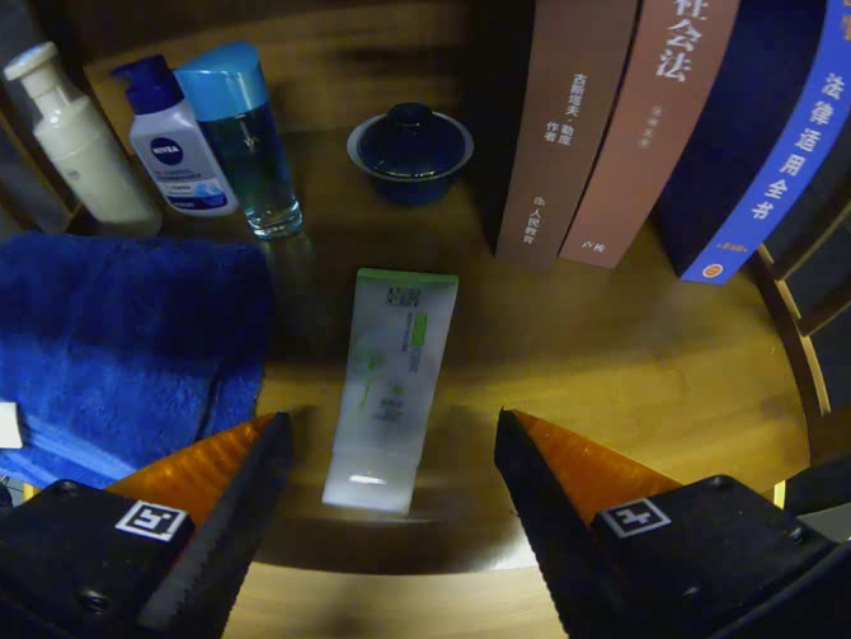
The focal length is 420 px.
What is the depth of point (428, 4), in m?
0.236
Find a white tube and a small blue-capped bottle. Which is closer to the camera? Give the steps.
White tube: at (402, 299), depth ≈ 22.5 cm
Small blue-capped bottle: at (220, 76), depth ≈ 15.7 cm
Compare the depths: 15.7 < 22.5
Closer: small blue-capped bottle
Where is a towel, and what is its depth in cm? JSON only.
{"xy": [108, 334], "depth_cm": 14.7}
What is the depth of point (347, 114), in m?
0.326
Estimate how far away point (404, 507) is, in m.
0.152
